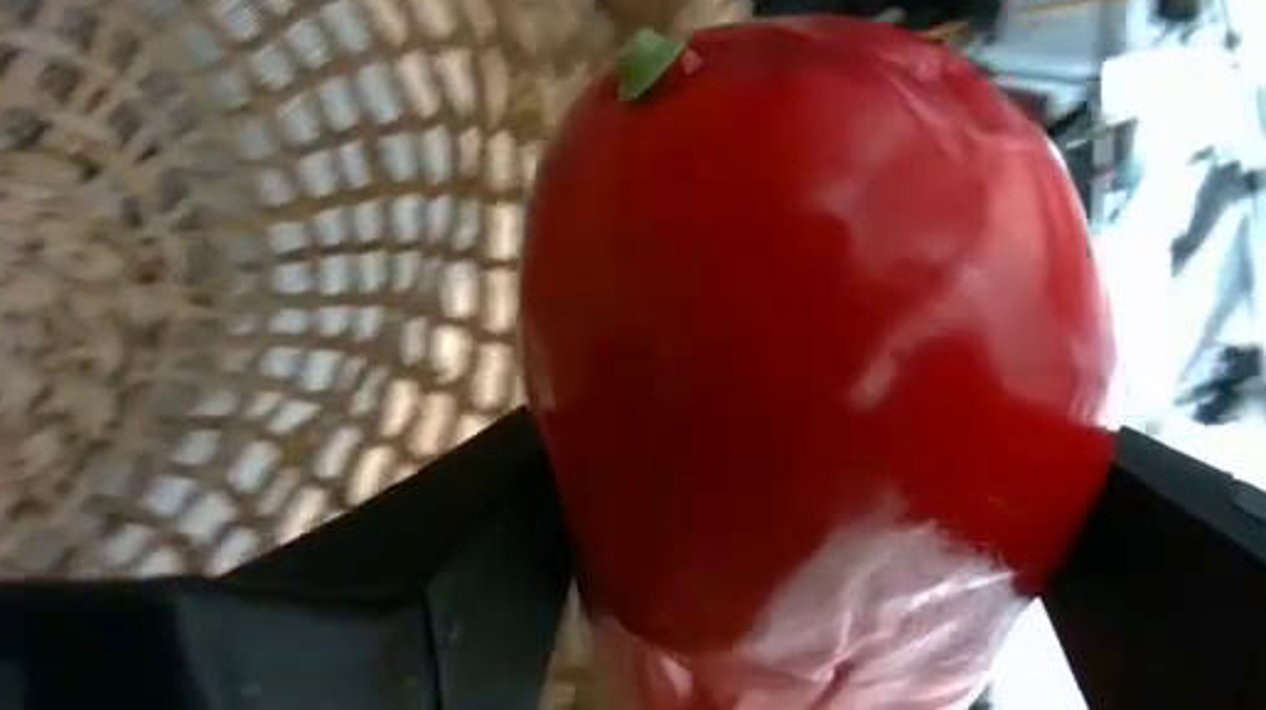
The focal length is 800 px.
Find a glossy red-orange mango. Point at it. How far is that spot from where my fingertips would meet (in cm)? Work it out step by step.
Where the fingertips would meet: at (803, 409), depth ≈ 10.9 cm
Glossy red-orange mango: at (822, 327), depth ≈ 6.7 cm
Forward = object depth - fingertip depth = 6.7 - 10.9 = -4.2 cm
Right of the fingertips ≈ -0.2 cm
Down from the fingertips ≈ -1.4 cm
Straight-line distance = √(forward² + right² + down²) = √((-4.2)² + (-0.2)² + (-1.4)²) = 4.4 cm
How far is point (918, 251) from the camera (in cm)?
6.7
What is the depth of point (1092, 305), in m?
0.07
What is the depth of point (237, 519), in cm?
29.3
